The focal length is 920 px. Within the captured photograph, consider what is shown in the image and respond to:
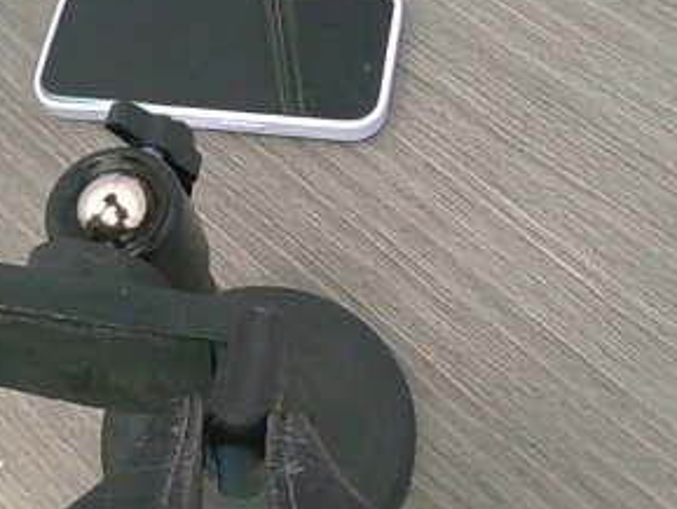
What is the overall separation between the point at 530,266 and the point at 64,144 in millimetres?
199

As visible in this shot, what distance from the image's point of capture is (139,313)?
0.150m

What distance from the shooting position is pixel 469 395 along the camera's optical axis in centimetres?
33.2

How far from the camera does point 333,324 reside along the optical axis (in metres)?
0.336

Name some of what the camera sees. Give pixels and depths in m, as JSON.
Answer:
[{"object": "phone stand", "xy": [345, 399], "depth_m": 0.321}, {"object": "table", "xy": [621, 231], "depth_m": 0.356}]

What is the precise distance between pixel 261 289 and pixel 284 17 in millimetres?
124

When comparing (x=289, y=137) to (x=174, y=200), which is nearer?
(x=174, y=200)

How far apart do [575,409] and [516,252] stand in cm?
6.3

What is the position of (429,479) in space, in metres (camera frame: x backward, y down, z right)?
(-0.319, 0.078, 0.031)

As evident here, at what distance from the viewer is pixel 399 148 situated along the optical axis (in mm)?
377

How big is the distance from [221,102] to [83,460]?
15.4 cm

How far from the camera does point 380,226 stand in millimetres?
363

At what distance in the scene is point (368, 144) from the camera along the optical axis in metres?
0.379

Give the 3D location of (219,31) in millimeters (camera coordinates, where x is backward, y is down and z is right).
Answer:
(-395, -94, -51)

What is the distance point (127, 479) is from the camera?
10.5cm

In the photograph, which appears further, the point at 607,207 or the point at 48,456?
the point at 607,207

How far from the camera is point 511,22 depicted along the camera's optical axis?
0.400 metres
